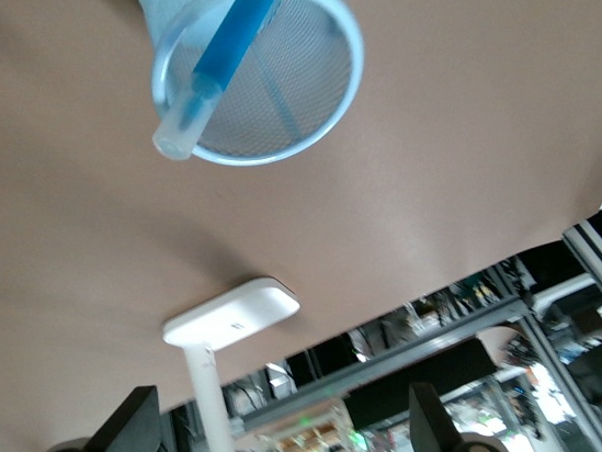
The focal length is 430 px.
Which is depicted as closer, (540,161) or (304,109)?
(304,109)

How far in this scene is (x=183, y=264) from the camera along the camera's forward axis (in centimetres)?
44.6

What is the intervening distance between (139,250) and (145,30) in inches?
8.64

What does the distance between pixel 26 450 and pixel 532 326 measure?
1302 millimetres

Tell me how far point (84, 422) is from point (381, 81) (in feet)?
2.529

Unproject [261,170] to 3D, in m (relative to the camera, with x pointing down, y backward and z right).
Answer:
(-0.047, -0.366, -0.034)

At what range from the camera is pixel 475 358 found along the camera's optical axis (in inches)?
52.00

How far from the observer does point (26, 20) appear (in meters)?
0.219

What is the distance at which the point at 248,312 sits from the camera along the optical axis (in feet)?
1.801

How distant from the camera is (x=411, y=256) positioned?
61.7 centimetres

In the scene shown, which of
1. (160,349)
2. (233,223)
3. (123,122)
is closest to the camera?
(123,122)

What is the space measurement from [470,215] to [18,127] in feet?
1.667

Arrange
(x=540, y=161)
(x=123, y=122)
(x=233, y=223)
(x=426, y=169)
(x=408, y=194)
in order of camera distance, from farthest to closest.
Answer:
(x=540, y=161), (x=408, y=194), (x=426, y=169), (x=233, y=223), (x=123, y=122)

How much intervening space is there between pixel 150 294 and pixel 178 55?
31.2 centimetres

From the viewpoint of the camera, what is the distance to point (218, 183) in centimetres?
36.2

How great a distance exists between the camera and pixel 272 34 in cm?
23.8

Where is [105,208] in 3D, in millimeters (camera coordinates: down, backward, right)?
(-14, -344, -156)

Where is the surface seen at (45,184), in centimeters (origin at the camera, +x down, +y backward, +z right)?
(-2.9, -30.6, -18.2)

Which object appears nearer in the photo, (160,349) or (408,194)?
(408,194)

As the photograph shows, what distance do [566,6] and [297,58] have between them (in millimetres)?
240

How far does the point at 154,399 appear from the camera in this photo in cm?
14.5

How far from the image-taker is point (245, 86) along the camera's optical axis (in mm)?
236

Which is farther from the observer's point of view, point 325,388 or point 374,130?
point 325,388
